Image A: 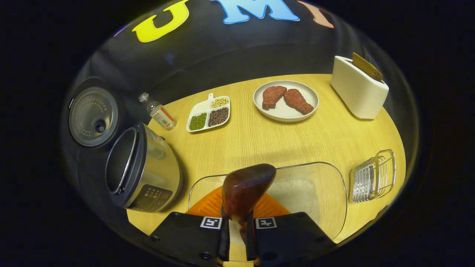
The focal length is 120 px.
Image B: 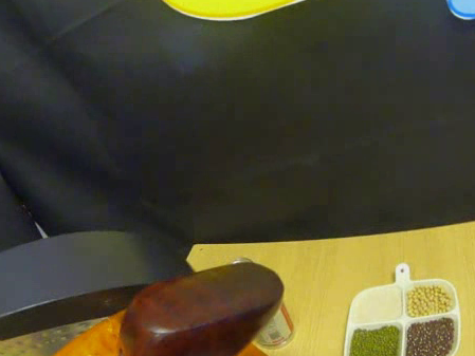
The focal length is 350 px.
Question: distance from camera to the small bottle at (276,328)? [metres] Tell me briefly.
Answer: It's roughly 0.411 meters from the lens.

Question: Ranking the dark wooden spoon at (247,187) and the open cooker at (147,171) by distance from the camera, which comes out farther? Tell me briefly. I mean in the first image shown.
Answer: The open cooker, by depth.

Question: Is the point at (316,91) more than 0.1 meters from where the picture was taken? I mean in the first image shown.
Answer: Yes.

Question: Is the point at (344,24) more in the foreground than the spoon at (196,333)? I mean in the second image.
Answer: No.

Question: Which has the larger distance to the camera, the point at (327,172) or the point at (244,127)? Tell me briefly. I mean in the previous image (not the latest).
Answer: The more distant is the point at (244,127).

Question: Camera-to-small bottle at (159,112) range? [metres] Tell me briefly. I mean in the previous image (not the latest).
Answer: That's 0.361 meters.

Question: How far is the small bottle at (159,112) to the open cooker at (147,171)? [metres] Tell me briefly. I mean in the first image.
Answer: Around 0.278 meters, point to point.

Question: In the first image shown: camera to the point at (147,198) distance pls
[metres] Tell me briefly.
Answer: The camera is 0.160 meters from the point at (147,198).

